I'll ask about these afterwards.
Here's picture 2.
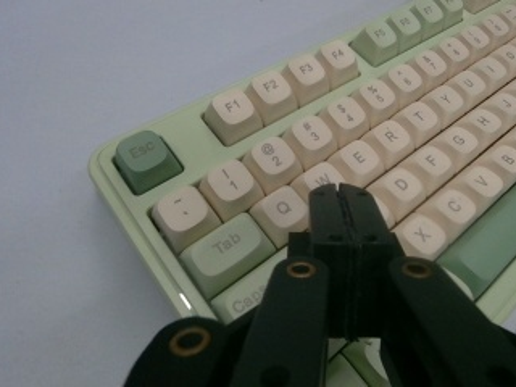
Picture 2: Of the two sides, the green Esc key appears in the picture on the left.
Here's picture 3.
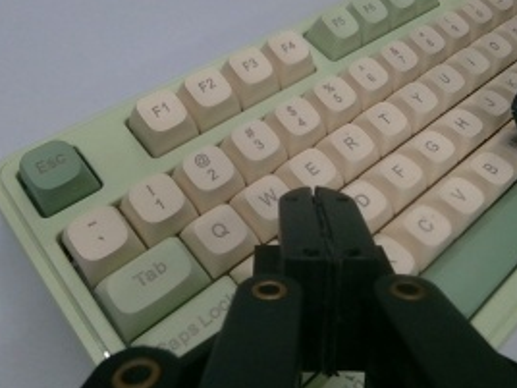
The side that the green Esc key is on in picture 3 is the left.
